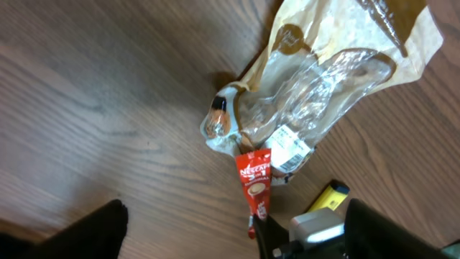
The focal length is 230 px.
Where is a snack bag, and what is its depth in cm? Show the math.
Pixel: (352, 47)
Opposite edges: (274, 20), (346, 111)
Apparent span = sqrt((346 - 274)^2 + (111 - 20)^2) = 116 px
Actual span: about 9.8 cm
Distance from the camera = focal length * actual span / apparent span = 230 * 9.8 / 116 = 19.4 cm
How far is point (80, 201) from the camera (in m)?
0.26
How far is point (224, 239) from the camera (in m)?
0.31
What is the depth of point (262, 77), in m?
0.20
